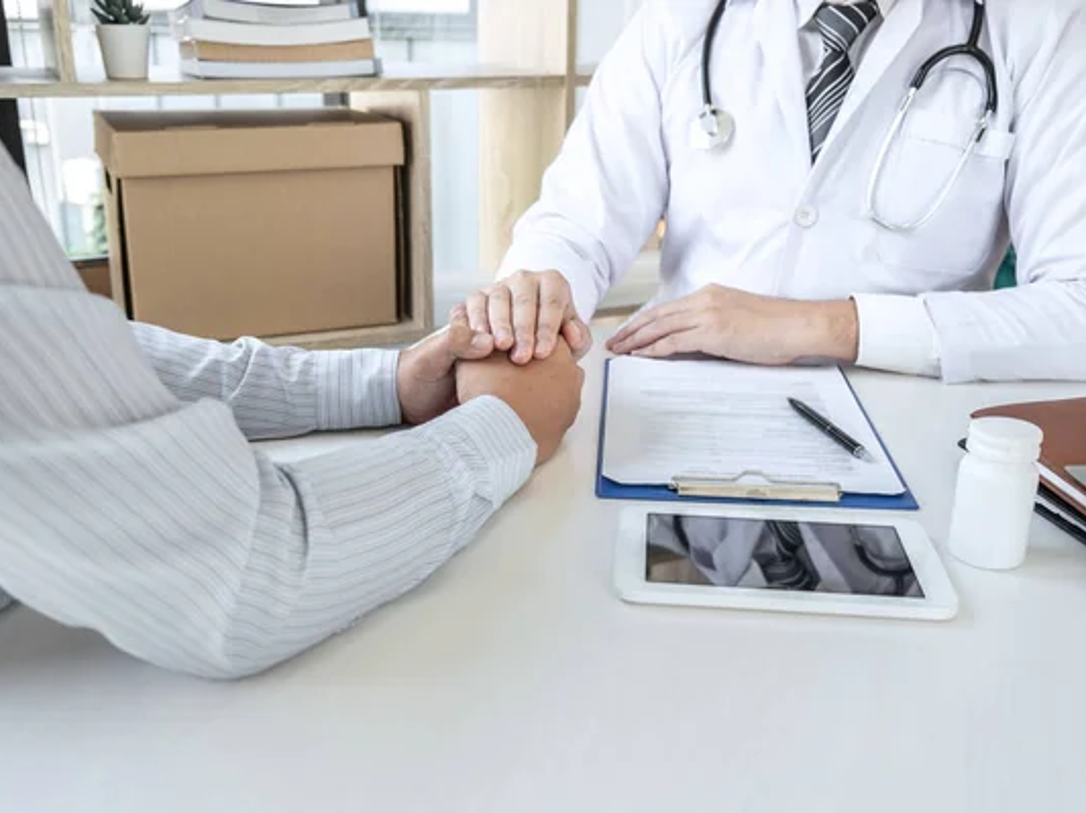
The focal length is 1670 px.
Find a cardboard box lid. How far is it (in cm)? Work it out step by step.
Pixel: (243, 139)
Edges: (96, 143), (402, 139)
Size in the image = √((402 - 96)² + (143 - 139)²) = 306 px
True size ≈ 38.1 cm
Distance from the camera = focal length · true size / size in the image = 1670 · 38.1 / 306 = 207.9 cm
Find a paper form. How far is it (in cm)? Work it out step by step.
Pixel: (734, 426)
Edges: (606, 410), (879, 443)
Size in the image = √((879 - 606)² + (443 - 410)²) = 275 px
True size ≈ 21.1 cm
Distance from the camera = focal length · true size / size in the image = 1670 · 21.1 / 275 = 128.1 cm
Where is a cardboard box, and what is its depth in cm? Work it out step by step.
Pixel: (255, 221)
Edges: (109, 208), (402, 233)
Size in the image = √((402 - 109)² + (233 - 208)²) = 294 px
True size ≈ 37.4 cm
Distance from the camera = focal length · true size / size in the image = 1670 · 37.4 / 294 = 212.4 cm
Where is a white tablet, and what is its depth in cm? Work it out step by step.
Pixel: (783, 561)
Edges: (620, 549), (946, 577)
Size in the image = √((946 - 620)² + (577 - 549)²) = 327 px
True size ≈ 21.0 cm
Distance from the camera = focal length · true size / size in the image = 1670 · 21.0 / 327 = 107.2 cm
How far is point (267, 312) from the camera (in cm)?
217.3
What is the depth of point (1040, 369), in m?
1.456
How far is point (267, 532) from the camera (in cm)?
96.6
